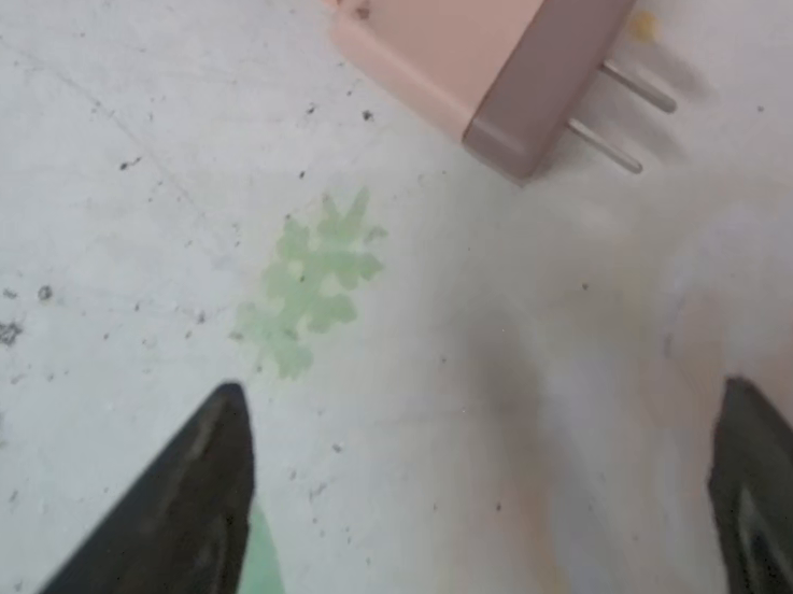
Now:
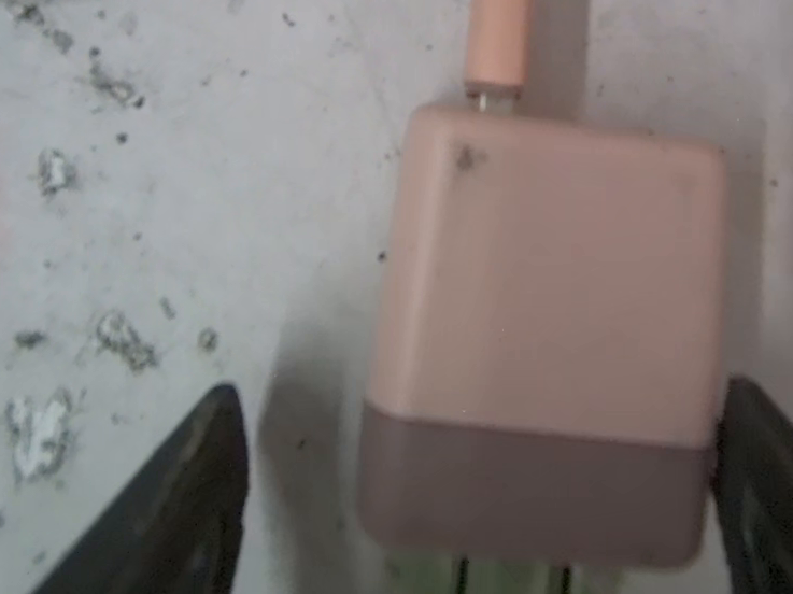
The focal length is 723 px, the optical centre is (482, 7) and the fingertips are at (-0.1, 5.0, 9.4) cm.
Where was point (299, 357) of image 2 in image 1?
[106, 261]
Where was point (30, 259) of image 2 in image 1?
out of view
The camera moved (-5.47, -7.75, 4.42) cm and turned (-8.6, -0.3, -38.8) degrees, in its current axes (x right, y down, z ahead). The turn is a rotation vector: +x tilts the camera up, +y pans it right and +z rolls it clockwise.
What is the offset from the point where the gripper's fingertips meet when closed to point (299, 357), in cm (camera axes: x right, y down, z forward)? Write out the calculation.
In image 1: (106, 261)
Lens distortion: small
Without the rotation = (106, 261) rotated by (8.6, 0.3, 38.8) degrees = (75, -129)
Parallax in y = -129 − 357 = -486 px
Pixels from centre = -129 − 7 = -136 px
Depth = (focal length × move down − pixels from centre × move ahead) / parallax = (723 × (-7.75) − (-136) × 4.42) / (-486) = (-5603.25 − (-601.12)) / (-486) = -5002.13 / (-486) = 10.3 cm
Right of the camera ≈ -2.6 cm
Down from the camera ≈ 4.6 cm
From the fingertips = (right, down, depth) − fingertips = (-2.6, 4.6, 10.3) − (-0.1, 5.0, 9.4) = (-2.5, -0.4, 0.9) cm
Between the fingers? maybe
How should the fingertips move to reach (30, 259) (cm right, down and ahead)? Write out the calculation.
In image 1: out of view, so can't triangulate
Depth ≈ 10.2 cm
Right of the camera ≈ -6.4 cm
Down from the camera ≈ 3.3 cm
From the fingertips = (right, down, depth) − fingertips = (-6.4, 3.3, 10.2) − (-0.1, 5.0, 9.4) = (-6.3, -1.7, 0.8) cm
Between the fingers? no
